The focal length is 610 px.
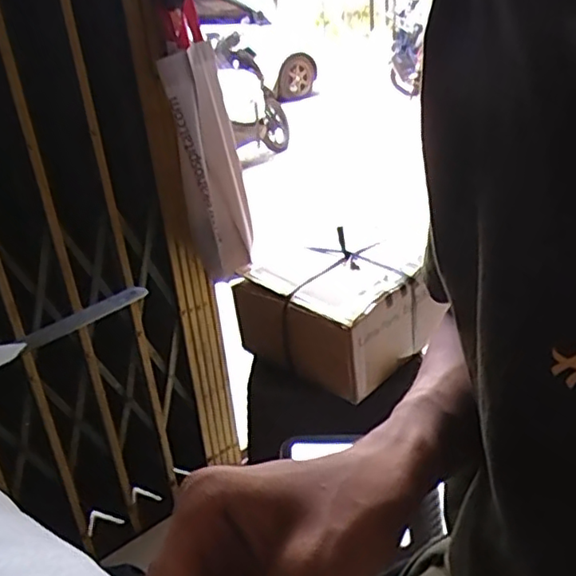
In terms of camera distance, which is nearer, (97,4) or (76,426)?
(97,4)

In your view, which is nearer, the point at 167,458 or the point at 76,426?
the point at 76,426

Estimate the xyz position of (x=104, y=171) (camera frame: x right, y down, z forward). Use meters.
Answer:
(-0.312, -0.199, 1.043)

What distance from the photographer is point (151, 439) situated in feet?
4.121

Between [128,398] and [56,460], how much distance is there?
0.167m

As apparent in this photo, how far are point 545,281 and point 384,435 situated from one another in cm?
202.7

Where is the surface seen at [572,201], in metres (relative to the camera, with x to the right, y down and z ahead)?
(0.995, -0.303, 2.144)

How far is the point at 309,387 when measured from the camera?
3.113 ft

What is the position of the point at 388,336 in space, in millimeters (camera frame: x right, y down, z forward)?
(144, 69, 879)

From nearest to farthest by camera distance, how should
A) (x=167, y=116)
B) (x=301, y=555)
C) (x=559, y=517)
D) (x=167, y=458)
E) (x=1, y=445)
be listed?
(x=301, y=555) → (x=559, y=517) → (x=1, y=445) → (x=167, y=116) → (x=167, y=458)

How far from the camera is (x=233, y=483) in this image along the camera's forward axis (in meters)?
0.222

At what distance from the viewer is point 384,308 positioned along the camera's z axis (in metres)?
0.852

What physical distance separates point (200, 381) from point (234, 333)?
12.7cm

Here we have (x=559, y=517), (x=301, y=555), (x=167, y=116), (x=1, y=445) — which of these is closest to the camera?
(x=301, y=555)

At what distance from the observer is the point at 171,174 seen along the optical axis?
1.139 metres

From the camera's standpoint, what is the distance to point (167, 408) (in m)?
1.257

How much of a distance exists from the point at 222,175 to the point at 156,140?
0.171 m

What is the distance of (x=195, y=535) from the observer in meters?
0.210

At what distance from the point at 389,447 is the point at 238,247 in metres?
0.792

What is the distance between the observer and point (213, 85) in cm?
102.8

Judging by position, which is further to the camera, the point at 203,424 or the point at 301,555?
the point at 203,424

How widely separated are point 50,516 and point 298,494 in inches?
42.49

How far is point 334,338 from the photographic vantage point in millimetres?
844
